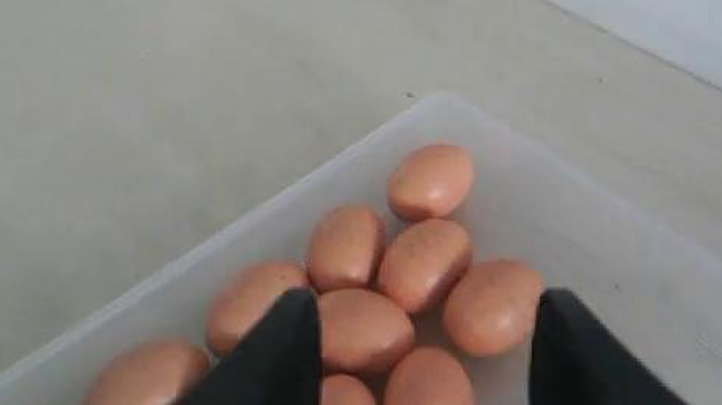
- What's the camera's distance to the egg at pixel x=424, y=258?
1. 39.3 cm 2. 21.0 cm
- 1
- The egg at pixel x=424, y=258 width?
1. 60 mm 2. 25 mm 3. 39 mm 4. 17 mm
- 3
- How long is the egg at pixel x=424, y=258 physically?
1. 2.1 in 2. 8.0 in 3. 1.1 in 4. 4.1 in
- 1
